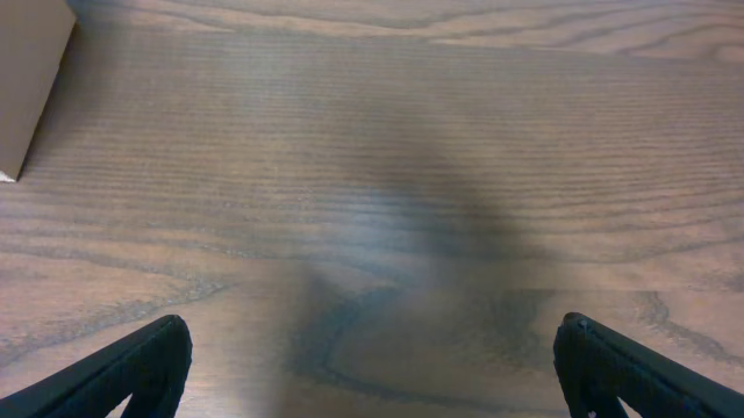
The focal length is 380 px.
claw tip to the box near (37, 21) distance: 11 in
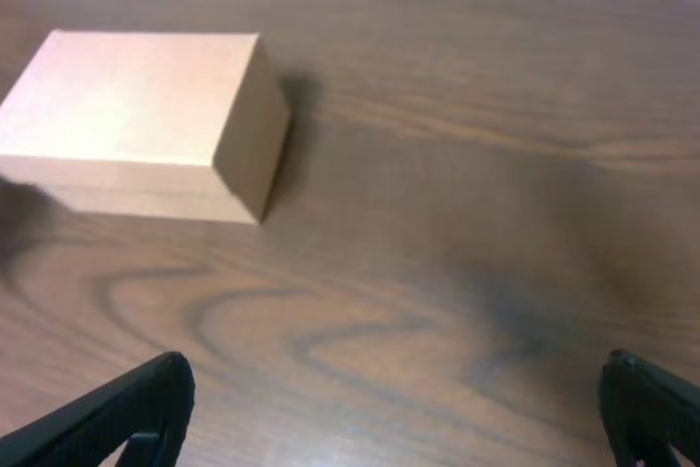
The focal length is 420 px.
claw tip to the box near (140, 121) distance: 12 in
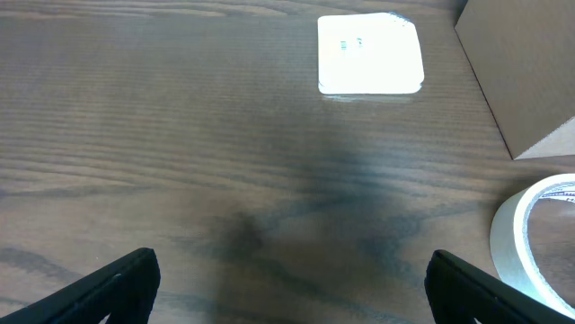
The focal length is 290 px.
claw tip to the white tape roll distance: 6 in
